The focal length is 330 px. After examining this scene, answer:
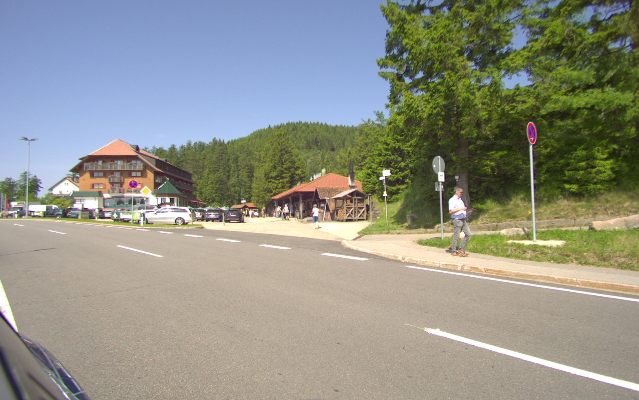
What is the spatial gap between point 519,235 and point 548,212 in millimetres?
4872

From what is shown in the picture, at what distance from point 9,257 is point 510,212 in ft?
59.1

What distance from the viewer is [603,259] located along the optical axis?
7478 millimetres

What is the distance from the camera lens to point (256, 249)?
1073 cm

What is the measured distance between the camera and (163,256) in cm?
943

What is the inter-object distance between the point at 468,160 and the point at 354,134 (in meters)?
66.0

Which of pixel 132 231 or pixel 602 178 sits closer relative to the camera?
pixel 602 178

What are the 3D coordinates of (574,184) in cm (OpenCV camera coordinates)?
(1008, -54, 1290)

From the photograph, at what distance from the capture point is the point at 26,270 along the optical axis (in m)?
7.79

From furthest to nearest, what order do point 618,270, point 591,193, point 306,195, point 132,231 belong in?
point 306,195 → point 132,231 → point 591,193 → point 618,270

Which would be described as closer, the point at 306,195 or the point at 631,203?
the point at 631,203

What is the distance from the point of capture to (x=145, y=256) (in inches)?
376

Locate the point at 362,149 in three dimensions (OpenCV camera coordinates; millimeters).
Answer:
(11421, -11451, 78645)

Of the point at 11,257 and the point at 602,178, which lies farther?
the point at 602,178

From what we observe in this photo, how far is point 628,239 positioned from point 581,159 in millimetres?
6508

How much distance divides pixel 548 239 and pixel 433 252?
3.13 meters

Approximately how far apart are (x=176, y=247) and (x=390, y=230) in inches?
411

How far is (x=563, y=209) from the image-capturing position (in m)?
12.9

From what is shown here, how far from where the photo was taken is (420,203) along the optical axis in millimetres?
22103

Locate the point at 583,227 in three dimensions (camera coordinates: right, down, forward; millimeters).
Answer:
(8346, 861, 10312)

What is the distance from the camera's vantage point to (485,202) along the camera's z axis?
1552cm

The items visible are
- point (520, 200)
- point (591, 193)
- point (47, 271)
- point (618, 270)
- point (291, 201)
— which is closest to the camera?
point (618, 270)

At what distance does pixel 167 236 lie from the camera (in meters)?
15.7
